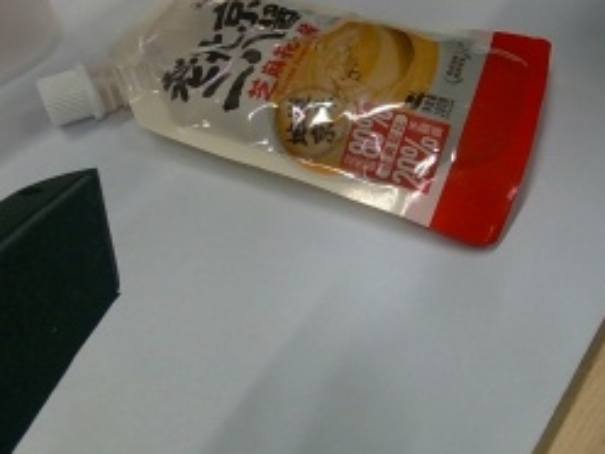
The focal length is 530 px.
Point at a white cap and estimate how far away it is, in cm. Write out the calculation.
Pixel: (69, 93)
Opposite edges: (43, 107), (97, 89)
Size in the image = sqrt((97 - 43)**2 + (107 - 89)**2) = 57 px
Real size ~ 1.9 cm
Distance = focal length * real size / size in the image = 530 * 1.9 / 57 = 17.7 cm
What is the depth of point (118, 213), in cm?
17.3
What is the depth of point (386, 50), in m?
0.185
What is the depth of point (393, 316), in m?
0.151
